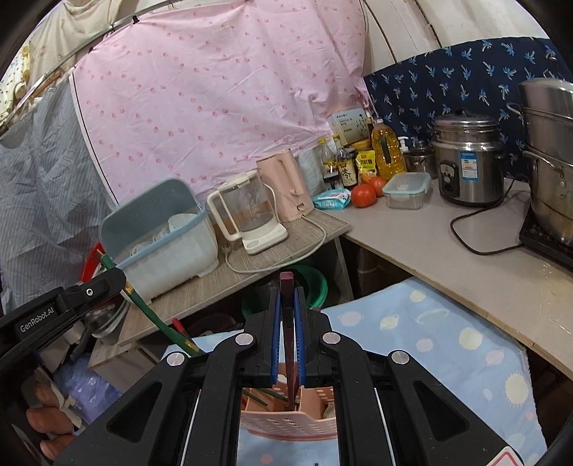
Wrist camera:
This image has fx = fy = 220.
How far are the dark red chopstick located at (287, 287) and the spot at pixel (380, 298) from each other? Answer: 38.0 cm
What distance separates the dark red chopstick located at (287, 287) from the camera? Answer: 11.7 cm
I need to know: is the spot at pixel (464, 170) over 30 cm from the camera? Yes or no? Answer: yes
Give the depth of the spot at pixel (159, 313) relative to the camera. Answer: 54.9 cm
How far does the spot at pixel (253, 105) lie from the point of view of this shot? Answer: 76.1 cm
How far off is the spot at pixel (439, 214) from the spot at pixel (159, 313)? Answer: 86.3 cm
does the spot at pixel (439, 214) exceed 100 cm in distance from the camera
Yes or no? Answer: no
